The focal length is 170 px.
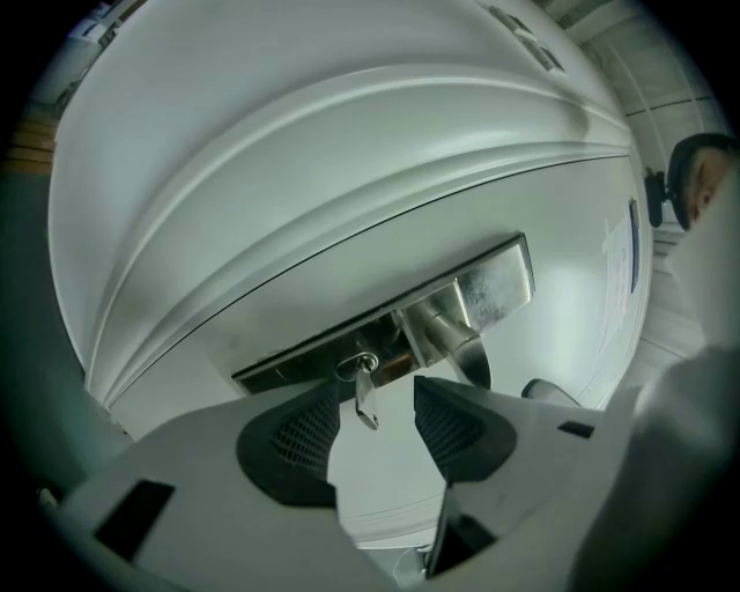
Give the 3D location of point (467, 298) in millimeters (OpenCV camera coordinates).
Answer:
(80, 4, 137)

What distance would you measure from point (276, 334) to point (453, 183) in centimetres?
19.6

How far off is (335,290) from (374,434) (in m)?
0.182

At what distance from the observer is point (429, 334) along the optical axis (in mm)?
130

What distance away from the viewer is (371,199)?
0.118 meters

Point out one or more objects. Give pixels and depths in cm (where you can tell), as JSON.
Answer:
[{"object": "lock", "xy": [354, 365], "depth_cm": 13.4}, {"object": "key", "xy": [365, 396]}]

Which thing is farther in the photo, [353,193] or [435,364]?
[435,364]

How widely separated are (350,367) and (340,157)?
0.155m

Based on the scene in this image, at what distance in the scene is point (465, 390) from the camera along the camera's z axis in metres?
0.065

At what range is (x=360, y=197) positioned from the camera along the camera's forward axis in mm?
116

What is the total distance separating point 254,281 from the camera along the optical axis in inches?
4.82

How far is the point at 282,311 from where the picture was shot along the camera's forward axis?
131 millimetres

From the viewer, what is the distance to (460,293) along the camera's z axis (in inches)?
5.27

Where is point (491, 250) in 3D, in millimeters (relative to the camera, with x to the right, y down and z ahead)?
(109, -40, 140)

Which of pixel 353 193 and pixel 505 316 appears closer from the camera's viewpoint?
pixel 353 193

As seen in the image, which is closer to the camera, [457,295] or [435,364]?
[457,295]

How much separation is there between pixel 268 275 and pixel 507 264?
0.206 metres

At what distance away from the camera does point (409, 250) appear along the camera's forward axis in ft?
0.443
